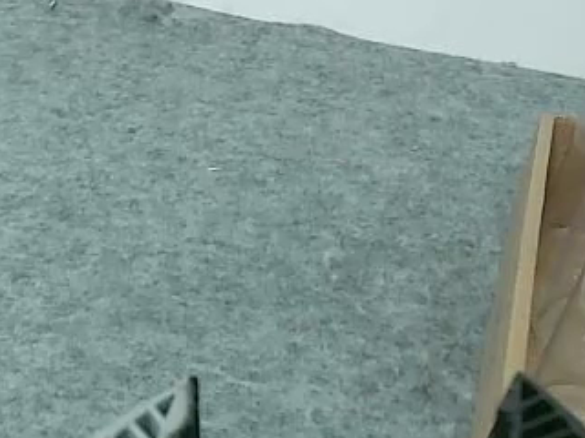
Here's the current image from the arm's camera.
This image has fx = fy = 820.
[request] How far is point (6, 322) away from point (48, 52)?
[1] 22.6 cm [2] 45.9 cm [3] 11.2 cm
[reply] 1
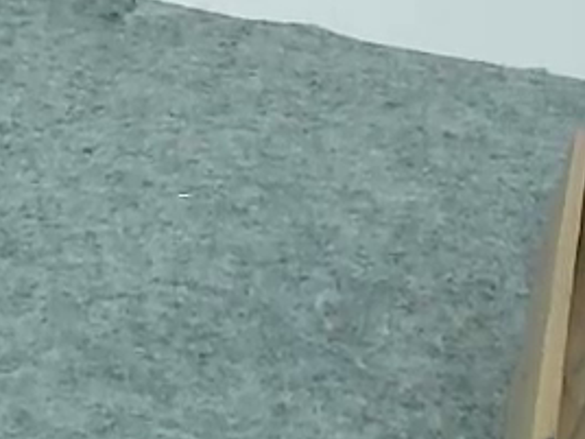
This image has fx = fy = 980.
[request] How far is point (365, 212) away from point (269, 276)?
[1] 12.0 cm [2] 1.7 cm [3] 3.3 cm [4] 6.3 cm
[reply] 4
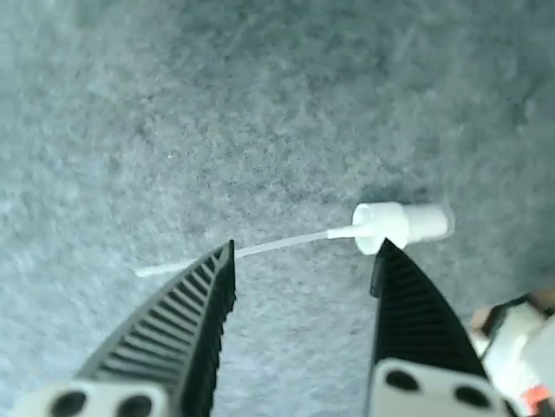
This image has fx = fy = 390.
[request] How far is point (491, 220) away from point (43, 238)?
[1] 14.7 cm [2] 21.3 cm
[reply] 2
